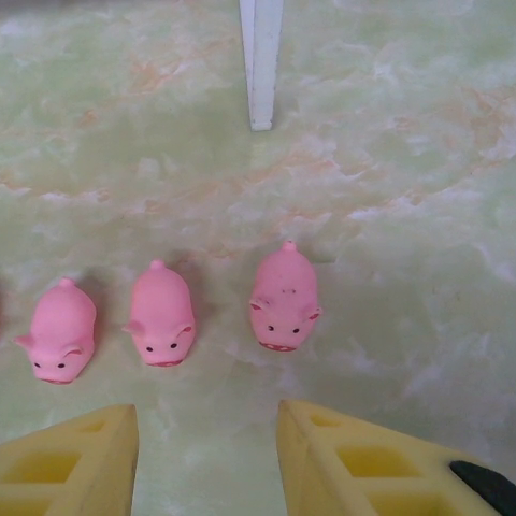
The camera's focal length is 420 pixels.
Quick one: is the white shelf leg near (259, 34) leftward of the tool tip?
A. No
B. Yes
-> A
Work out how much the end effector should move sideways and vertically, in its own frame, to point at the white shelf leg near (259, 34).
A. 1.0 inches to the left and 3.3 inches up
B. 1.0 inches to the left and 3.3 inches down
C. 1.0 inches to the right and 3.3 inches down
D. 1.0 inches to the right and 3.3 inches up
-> D
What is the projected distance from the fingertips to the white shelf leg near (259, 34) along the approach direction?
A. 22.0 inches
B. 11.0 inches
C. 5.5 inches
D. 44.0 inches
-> C
